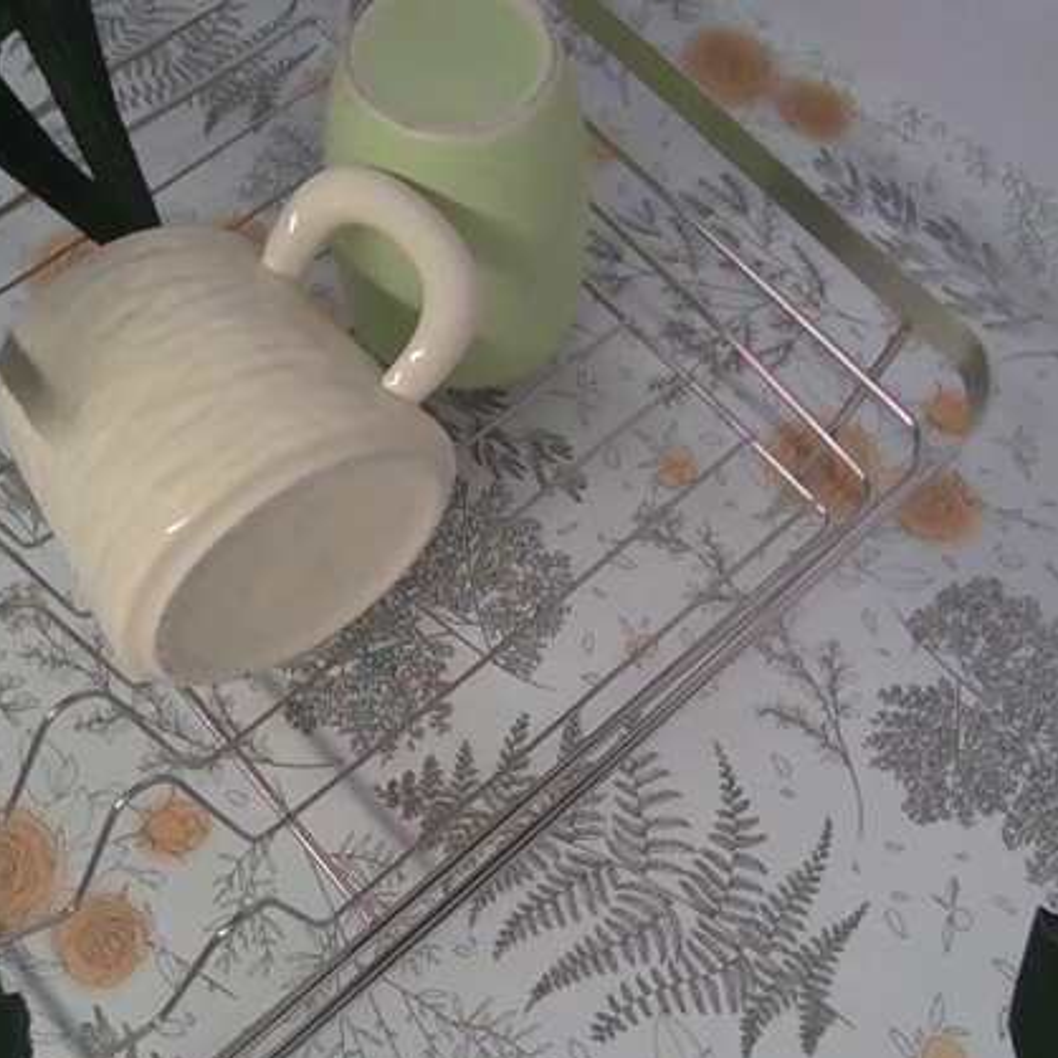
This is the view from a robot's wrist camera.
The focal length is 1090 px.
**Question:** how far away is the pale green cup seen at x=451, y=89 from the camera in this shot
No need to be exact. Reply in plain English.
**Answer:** Along the camera's viewing axis, the pale green cup seen at x=451, y=89 is 28 centimetres out.

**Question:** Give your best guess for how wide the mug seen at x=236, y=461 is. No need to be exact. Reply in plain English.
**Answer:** Side to side, the width of the mug seen at x=236, y=461 is about 11 centimetres.

